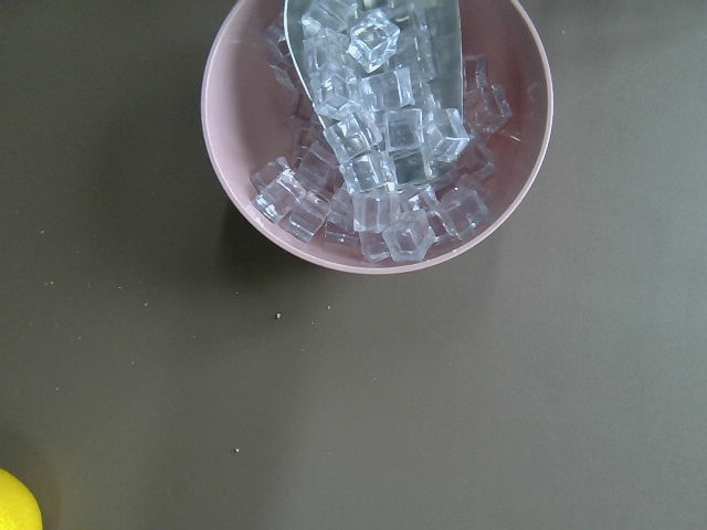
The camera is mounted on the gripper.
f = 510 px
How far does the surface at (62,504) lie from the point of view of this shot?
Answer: 364 mm.
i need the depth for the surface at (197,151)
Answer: 388 mm.
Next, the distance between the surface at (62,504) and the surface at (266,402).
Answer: 163 mm.
